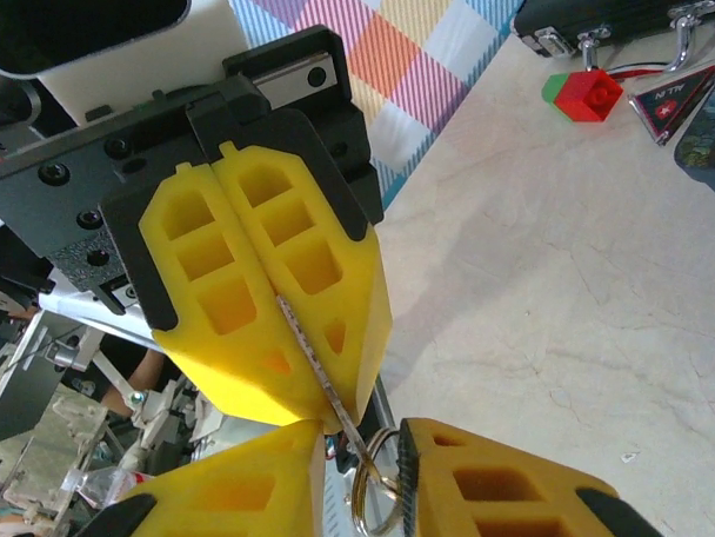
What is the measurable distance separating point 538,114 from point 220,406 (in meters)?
0.491

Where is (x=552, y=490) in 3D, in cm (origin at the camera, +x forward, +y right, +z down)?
(6.3, 2.7, 3.0)

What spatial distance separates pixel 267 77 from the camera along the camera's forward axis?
13.2 cm

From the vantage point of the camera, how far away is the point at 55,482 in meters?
2.926

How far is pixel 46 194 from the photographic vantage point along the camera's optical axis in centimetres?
11.2

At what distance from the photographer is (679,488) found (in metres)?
0.238

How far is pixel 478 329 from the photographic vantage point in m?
0.423

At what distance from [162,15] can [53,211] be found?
5.6 centimetres

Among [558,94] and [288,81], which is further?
[558,94]

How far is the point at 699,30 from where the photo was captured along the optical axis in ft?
1.177

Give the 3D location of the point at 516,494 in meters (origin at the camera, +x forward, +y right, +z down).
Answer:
(0.068, 0.024, 0.034)

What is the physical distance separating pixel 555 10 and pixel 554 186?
0.171 m

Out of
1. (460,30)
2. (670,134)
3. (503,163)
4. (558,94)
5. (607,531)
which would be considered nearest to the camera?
(607,531)

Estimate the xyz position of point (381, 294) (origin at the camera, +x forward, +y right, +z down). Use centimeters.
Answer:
(10.2, 0.5, 0.6)

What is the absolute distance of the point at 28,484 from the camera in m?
2.824

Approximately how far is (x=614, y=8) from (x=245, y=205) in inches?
16.57

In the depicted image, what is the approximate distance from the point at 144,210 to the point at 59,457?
3.761 m

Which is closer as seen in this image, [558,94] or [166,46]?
[166,46]

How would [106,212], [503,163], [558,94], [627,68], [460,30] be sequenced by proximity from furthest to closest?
[460,30] → [503,163] → [558,94] → [627,68] → [106,212]

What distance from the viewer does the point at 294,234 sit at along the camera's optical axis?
105 millimetres

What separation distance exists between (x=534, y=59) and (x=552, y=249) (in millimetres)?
288

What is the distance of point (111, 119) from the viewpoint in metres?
0.116

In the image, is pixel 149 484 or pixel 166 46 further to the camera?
pixel 166 46
